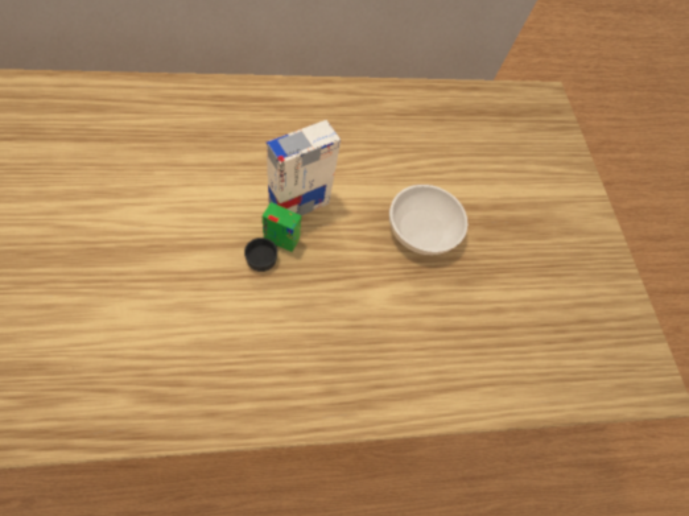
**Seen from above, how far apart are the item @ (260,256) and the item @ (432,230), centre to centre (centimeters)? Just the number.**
22.4

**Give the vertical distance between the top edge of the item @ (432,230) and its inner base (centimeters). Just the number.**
2.9

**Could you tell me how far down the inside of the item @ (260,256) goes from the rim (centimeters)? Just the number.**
1.4

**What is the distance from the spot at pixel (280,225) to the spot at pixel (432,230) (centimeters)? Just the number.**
21.7

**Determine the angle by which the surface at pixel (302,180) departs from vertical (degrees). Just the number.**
0

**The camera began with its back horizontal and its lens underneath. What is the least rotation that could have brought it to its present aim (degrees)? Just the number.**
29

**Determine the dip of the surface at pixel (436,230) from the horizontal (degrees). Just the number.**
1

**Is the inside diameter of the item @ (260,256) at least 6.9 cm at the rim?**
No

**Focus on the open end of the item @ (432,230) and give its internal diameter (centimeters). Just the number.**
9.8

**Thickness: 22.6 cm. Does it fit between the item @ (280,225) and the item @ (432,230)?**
No

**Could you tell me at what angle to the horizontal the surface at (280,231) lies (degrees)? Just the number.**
89

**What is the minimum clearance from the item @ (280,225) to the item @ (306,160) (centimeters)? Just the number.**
0.7

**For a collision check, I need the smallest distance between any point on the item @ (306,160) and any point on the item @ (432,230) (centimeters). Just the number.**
8.1

